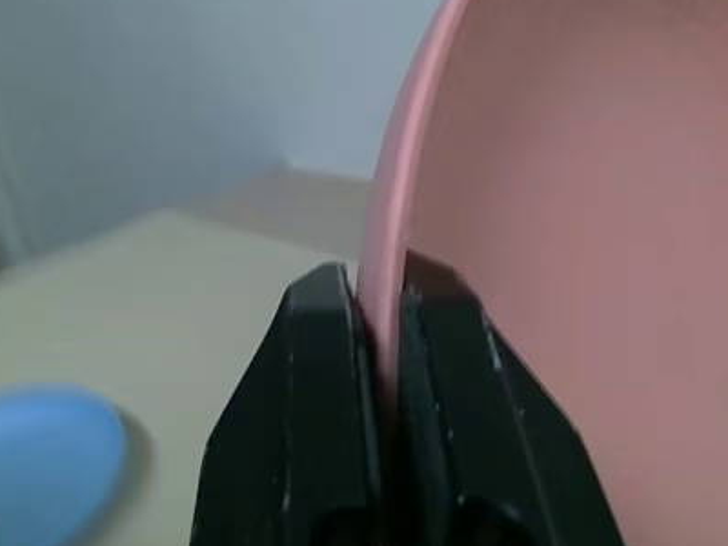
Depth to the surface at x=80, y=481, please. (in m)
0.429 m
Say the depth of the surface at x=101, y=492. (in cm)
41.1 cm
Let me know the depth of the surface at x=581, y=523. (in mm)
63 mm
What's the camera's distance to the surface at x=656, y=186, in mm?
161 mm
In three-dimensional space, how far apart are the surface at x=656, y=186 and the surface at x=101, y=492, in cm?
36.1 cm
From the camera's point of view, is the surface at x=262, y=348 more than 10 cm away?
no
